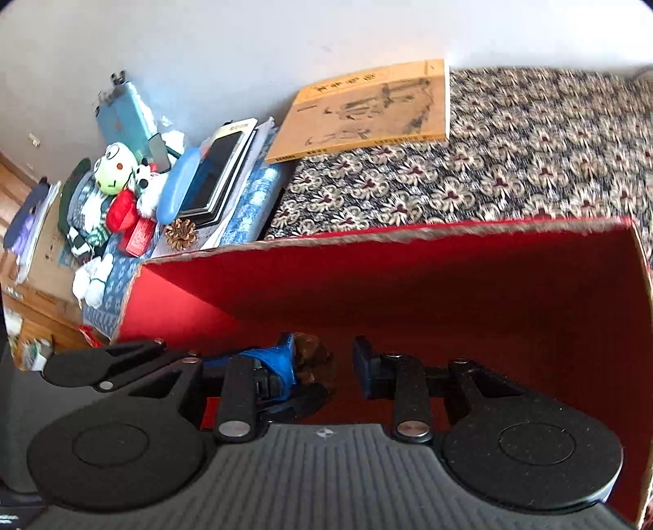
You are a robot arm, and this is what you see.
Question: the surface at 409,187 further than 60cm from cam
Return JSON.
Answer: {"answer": false}

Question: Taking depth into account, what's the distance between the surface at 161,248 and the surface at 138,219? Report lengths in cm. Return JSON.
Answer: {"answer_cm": 11.4}

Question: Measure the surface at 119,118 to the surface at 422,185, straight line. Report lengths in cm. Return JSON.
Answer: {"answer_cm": 70.4}

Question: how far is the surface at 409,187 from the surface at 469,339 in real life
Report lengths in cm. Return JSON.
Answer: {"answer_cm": 15.8}

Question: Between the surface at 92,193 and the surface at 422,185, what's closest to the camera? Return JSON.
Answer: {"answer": "surface at 422,185"}

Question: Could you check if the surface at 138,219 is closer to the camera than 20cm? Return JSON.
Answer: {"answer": false}

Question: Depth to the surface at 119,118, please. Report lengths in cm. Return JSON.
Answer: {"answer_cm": 54.2}

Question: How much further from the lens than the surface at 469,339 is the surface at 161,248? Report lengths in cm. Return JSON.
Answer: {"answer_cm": 30.4}

